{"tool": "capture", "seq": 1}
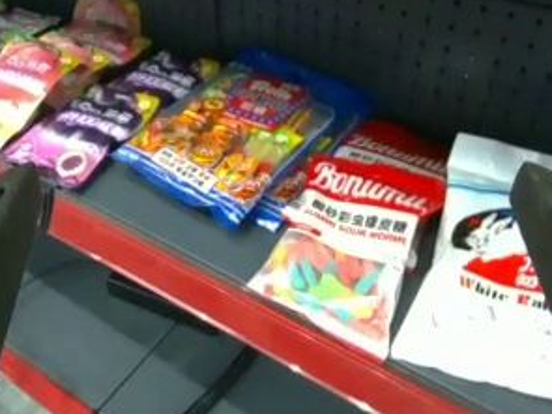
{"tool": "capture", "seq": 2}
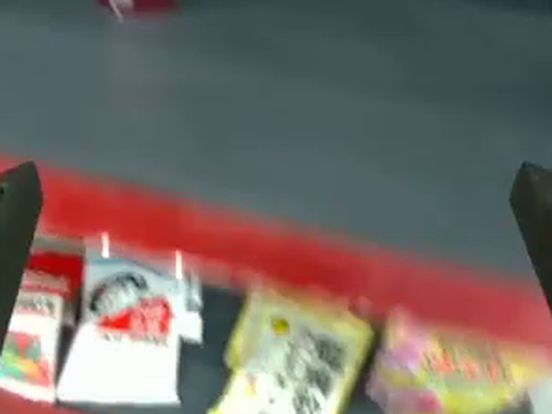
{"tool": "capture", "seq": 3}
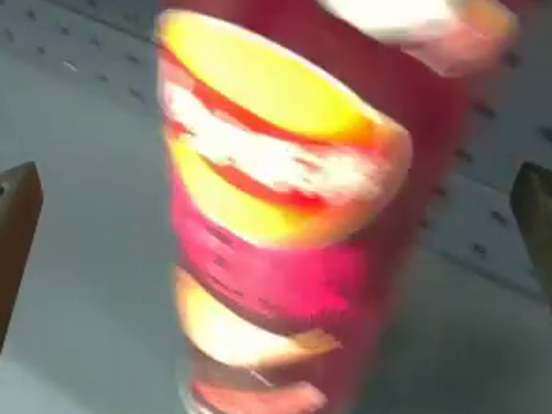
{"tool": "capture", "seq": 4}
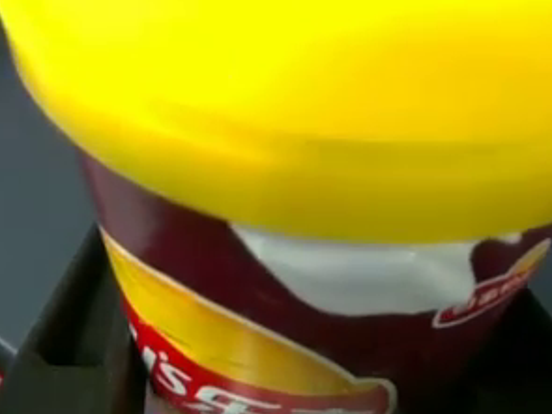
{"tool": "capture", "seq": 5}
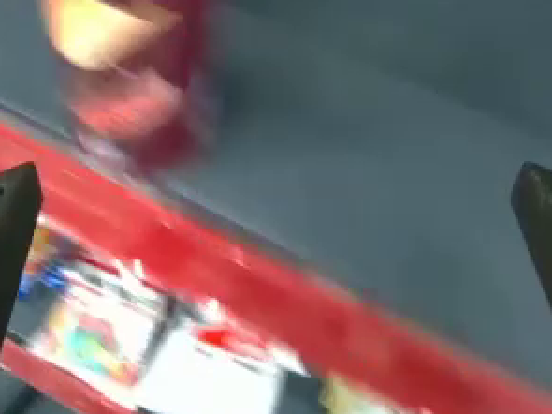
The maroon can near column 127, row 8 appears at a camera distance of 190 millimetres.
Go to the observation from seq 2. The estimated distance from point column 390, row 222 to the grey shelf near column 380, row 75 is 141 millimetres.
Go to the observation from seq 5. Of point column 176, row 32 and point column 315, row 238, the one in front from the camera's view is point column 176, row 32.
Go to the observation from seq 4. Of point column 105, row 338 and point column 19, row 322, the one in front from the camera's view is point column 105, row 338.
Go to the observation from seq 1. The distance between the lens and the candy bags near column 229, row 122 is 654 millimetres.
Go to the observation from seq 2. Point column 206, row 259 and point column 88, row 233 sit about 74 millimetres from each other.
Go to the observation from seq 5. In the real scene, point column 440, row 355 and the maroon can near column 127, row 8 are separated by 181 millimetres, point to point.
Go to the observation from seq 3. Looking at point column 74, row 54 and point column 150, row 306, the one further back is point column 74, row 54.
